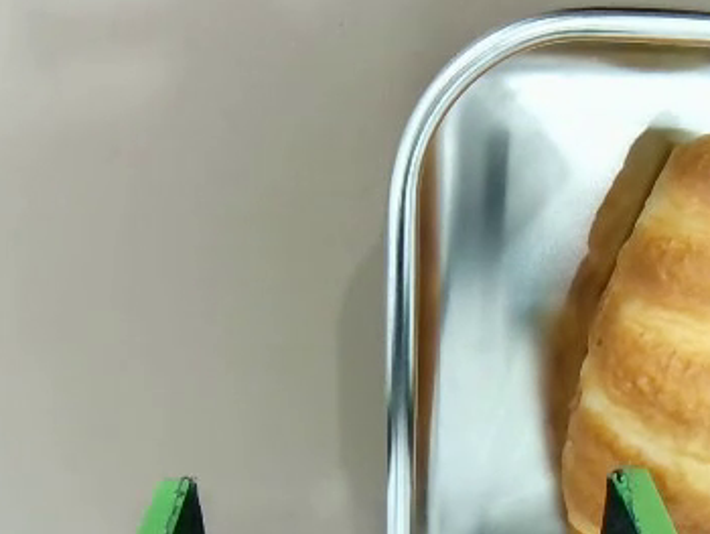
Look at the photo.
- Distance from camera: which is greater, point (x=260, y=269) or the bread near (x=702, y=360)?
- point (x=260, y=269)
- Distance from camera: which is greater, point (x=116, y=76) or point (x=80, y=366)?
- point (x=80, y=366)
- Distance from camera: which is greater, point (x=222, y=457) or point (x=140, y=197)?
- point (x=222, y=457)
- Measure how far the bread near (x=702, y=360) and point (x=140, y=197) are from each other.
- 12.8 cm
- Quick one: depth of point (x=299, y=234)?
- 17.0 cm
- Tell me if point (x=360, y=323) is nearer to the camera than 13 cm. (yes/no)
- no
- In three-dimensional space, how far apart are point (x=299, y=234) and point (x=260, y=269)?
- 1.3 cm
